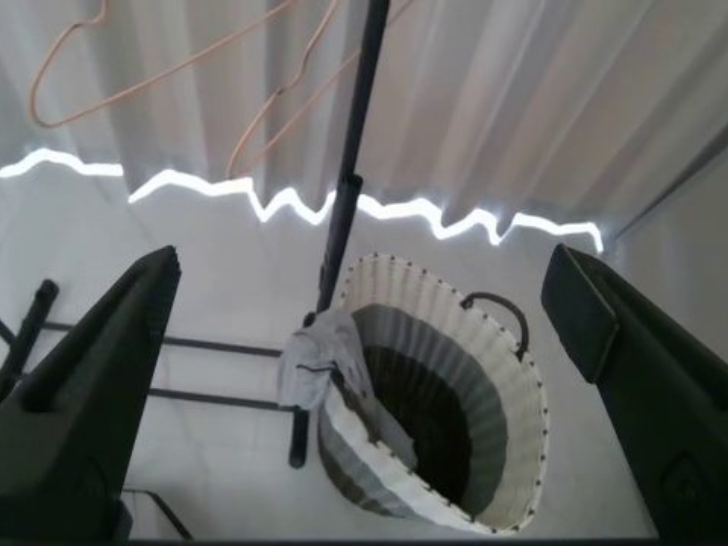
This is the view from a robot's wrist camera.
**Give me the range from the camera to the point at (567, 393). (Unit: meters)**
1.36 m

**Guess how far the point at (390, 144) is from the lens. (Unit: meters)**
1.41 m

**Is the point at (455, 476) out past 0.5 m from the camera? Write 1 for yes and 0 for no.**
1

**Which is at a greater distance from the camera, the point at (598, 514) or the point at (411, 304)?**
the point at (598, 514)

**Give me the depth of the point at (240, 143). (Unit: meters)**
1.38 m

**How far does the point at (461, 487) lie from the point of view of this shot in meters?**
1.01 m

